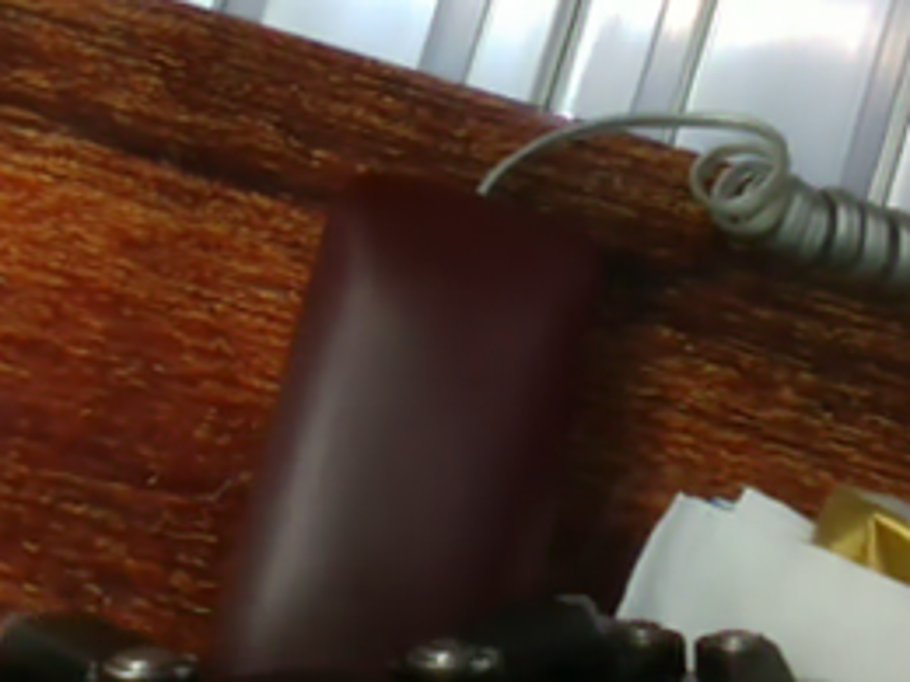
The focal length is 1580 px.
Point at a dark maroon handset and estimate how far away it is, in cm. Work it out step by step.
Position in the image: (411, 470)
Endpoints: (273, 419), (559, 472)
Size in pixels = sqrt((559 - 273)**2 + (472 - 419)**2) = 291 px
True size ~ 4.7 cm
Depth = focal length * true size / size in pixels = 1580 * 4.7 / 291 = 25.5 cm
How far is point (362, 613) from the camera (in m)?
0.25
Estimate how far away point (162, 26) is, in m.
0.29
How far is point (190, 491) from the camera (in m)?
0.28
